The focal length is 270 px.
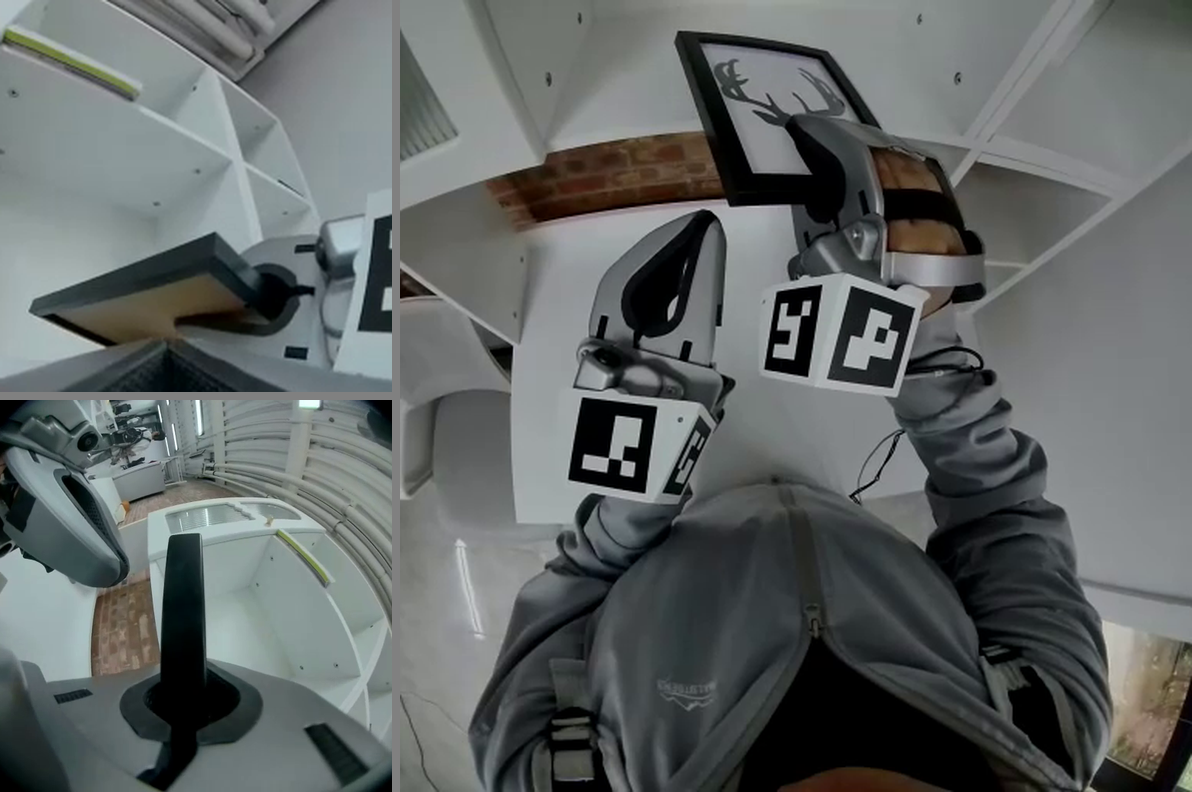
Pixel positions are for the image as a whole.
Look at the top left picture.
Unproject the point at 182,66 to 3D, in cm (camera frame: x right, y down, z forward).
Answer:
(-3.1, -31.9, 62.7)

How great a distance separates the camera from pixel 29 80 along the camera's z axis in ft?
0.932

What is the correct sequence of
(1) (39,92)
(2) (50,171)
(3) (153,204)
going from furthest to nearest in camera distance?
(3) (153,204), (2) (50,171), (1) (39,92)

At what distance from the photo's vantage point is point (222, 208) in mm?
448

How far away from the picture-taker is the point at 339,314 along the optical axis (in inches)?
4.28

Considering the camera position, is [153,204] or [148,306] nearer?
[148,306]

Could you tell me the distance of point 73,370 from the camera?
72 millimetres

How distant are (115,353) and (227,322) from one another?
0.294 feet

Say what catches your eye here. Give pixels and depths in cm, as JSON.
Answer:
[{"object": "shelf", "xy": [43, 172], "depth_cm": 42.5}]

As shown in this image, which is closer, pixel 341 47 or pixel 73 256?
pixel 73 256

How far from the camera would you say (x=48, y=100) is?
0.314 metres

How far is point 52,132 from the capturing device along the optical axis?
0.358 m

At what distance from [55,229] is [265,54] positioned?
61.49 inches

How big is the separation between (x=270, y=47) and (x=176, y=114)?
1.160m

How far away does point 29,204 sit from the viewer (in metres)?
0.415

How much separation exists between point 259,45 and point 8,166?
135.3cm

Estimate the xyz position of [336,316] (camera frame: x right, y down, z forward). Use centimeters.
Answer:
(6.5, 5.4, 10.9)

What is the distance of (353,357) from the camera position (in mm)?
76
